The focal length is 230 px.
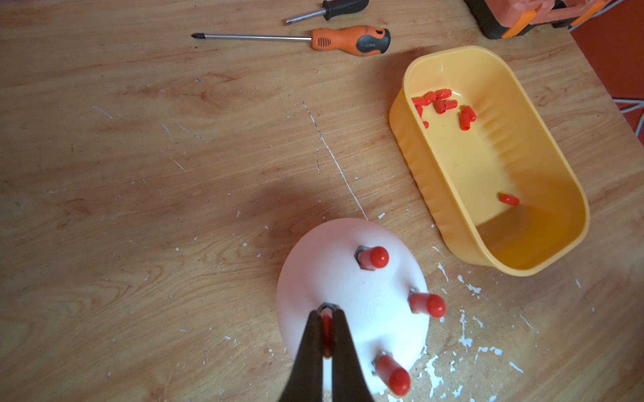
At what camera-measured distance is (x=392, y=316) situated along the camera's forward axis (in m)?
0.132

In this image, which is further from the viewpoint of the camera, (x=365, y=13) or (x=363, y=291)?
(x=365, y=13)

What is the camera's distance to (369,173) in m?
0.285

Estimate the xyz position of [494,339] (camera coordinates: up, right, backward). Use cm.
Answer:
(-15.9, 19.7, -26.3)

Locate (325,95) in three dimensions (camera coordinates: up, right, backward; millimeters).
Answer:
(123, -1, -301)

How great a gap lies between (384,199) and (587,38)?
0.632m

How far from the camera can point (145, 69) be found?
0.262 meters

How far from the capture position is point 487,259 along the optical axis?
0.215m

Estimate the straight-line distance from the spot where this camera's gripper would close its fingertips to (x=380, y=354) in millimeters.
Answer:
55

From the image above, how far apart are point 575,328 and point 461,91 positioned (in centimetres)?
32.9

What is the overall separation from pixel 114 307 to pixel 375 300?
23.3cm

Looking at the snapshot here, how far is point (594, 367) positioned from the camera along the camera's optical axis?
27.9 cm

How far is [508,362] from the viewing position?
26.0 centimetres

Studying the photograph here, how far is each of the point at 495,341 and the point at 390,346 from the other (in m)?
0.223

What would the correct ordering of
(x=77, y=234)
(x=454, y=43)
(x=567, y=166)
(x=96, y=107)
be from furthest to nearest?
(x=454, y=43)
(x=567, y=166)
(x=96, y=107)
(x=77, y=234)

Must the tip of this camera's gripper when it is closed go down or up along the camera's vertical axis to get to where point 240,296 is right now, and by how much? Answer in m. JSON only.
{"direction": "down", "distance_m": 0.044}

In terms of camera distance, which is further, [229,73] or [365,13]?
[365,13]

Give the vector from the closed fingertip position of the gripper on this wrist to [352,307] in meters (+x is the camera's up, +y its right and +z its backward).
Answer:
(-0.010, 0.015, -0.033)

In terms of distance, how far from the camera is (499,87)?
30.1cm

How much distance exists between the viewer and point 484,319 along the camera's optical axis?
0.267m

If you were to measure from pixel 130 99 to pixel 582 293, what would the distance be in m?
0.608

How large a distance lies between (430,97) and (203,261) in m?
0.346

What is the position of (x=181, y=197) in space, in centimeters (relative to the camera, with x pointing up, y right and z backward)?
(-0.3, -15.1, -23.6)

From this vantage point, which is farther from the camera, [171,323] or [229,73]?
[229,73]

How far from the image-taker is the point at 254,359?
0.213 m

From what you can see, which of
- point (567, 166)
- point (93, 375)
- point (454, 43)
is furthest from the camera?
point (454, 43)

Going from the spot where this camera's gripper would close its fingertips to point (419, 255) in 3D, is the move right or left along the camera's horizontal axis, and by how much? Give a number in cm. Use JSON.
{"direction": "right", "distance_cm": 11.1}
